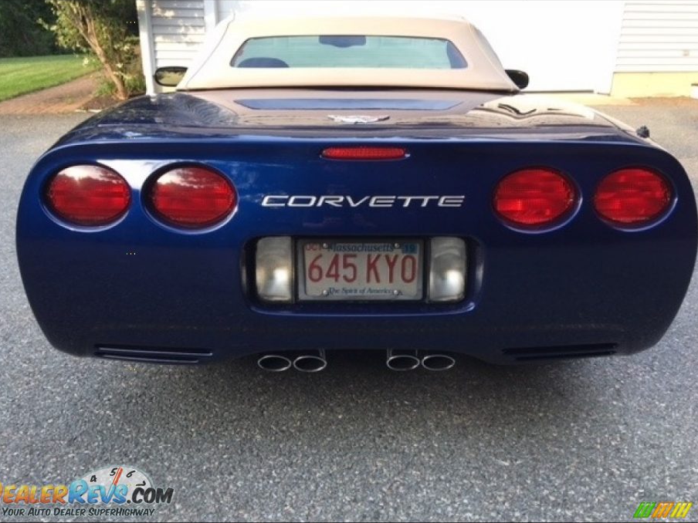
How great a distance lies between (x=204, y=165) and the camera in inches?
67.7

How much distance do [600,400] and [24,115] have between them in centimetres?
1029

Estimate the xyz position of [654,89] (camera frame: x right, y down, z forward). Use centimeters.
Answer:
(559, -316, 1161)

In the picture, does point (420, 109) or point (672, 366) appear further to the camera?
point (672, 366)

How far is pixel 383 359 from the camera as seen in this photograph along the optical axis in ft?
8.24

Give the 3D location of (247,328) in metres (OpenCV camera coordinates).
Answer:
(-0.30, 0.20, 1.85)

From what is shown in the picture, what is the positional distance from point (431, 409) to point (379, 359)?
0.30 meters

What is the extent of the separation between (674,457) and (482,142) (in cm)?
121

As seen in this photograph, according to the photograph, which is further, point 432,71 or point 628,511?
point 432,71

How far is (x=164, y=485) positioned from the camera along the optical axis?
74.1 inches

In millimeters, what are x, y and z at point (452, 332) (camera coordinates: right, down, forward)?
(306, 212, 1876)

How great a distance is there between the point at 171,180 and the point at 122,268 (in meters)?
0.29

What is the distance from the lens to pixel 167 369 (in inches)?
102

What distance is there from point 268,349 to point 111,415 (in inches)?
29.2

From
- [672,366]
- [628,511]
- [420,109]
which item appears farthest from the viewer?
[672,366]

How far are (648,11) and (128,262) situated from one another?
1203cm

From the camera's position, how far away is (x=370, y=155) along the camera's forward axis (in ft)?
5.58

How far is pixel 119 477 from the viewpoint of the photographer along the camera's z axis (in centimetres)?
192

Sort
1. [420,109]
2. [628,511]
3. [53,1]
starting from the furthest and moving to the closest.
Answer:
1. [53,1]
2. [420,109]
3. [628,511]

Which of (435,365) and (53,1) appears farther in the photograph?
(53,1)

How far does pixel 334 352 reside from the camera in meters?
2.25

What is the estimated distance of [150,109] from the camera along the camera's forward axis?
215 cm

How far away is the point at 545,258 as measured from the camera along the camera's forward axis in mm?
1796
